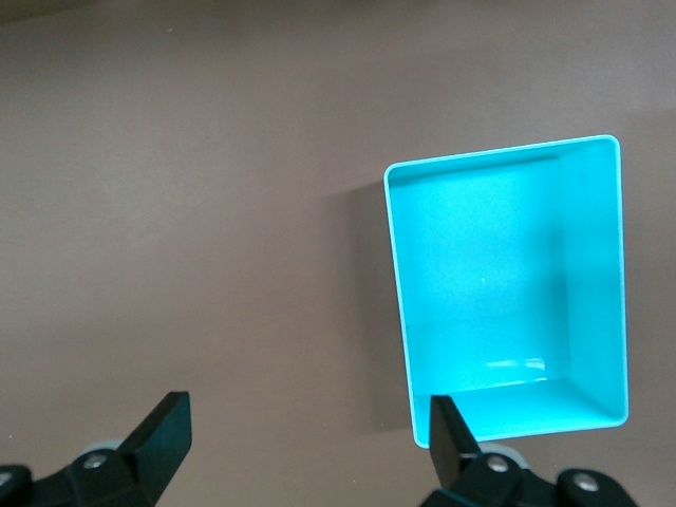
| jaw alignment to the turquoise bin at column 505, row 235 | right 9.0 in, up 1.7 in |
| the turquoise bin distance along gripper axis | 14.6 in |
